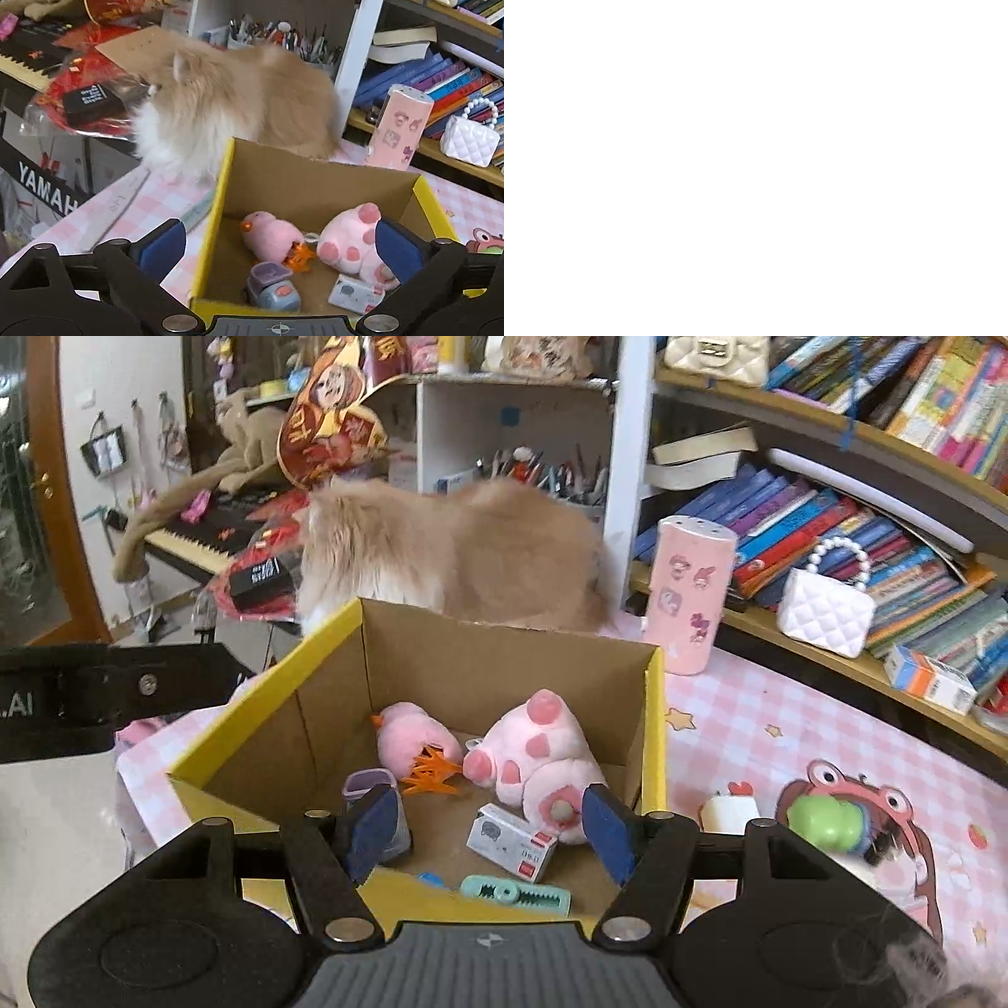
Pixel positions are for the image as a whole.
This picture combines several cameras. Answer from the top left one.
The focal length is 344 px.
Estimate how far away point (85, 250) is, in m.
0.31
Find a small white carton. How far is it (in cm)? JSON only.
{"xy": [354, 292], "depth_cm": 33.0}
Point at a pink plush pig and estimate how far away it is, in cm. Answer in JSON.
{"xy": [349, 241], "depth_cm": 35.5}
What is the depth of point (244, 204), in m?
0.41
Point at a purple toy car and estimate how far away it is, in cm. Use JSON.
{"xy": [271, 287], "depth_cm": 29.9}
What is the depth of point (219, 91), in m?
0.43
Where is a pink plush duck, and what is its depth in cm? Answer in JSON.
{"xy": [266, 234], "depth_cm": 35.4}
